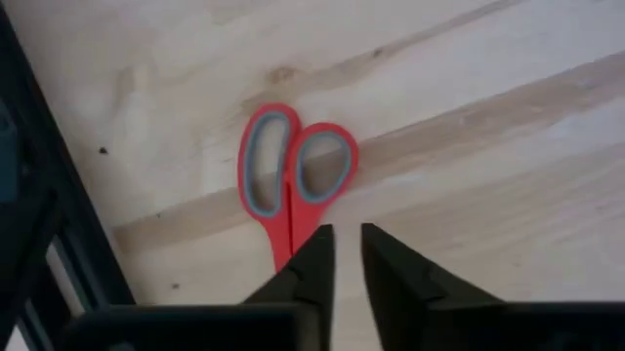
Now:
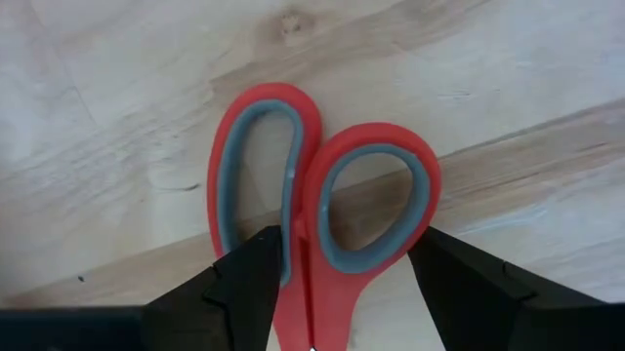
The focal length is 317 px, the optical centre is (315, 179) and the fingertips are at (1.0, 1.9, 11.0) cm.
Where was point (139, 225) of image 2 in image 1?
[196, 182]
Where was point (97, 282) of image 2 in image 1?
[168, 217]
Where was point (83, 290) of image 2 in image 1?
[159, 222]
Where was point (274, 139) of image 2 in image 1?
[274, 131]
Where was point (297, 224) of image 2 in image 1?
[285, 176]
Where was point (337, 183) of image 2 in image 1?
[306, 155]
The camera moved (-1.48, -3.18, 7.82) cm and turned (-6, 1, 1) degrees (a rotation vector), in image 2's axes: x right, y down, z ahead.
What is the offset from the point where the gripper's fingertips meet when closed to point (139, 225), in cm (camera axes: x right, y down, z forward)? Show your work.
Same point in image 1: (196, 182)
Lens distortion: small
Corrected for the turn = (196, 182) rotated by (6, -1, -1) degrees = (189, 151)
Parallax in y = 151 − 225 = -74 px
Pixels from centre = 151 − 179 = -28 px
Depth = (focal length × move down − pixels from centre × move ahead) ÷ parallax = (317 × (-3.18) − (-28) × 7.82) ÷ (-74) = (-1008.06 − (-218.96)) ÷ (-74) = -789.1 ÷ (-74) = 10.7 cm
Right of the camera = (x − centre x) × depth ÷ focal length = (139 − 315) × 10.7 ÷ 317 = -5.9 cm
Down from the camera = (y − centre y) × depth ÷ focal length = (225 − 179) × 10.7 ÷ 317 = 1.6 cm
Offset = (right, down, depth) − fingertips = (-5.9, 1.6, 10.7) − (1.0, 1.9, 11.0) = (-6.9, -0.3, -0.3) cm
If I closed now, would that point be between the fingertips? no
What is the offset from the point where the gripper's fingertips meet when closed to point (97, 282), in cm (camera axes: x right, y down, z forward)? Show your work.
Same point in image 1: (168, 217)
Lens distortion: small
Corrected for the turn = (168, 217) rotated by (6, -1, -1) degrees = (163, 186)
Parallax in y = 186 − 282 = -96 px
Pixels from centre = 186 − 179 = 7 px
Depth = (focal length × move down − pixels from centre × move ahead) ÷ parallax = (317 × (-3.18) − 7 × 7.82) ÷ (-96) = (-1008.06 − 54.74) ÷ (-96) = -1062.8 ÷ (-96) = 11.1 cm
Right of the camera = (x − centre x) × depth ÷ focal length = (97 − 315) × 11.1 ÷ 317 = -7.6 cm
Down from the camera = (y − centre y) × depth ÷ focal length = (282 − 179) × 11.1 ÷ 317 = 3.6 cm
Offset = (right, down, depth) − fingertips = (-7.6, 3.6, 11.1) − (1.0, 1.9, 11.0) = (-8.6, 1.7, 0.1) cm
If I closed now, would that point be between the fingertips? no
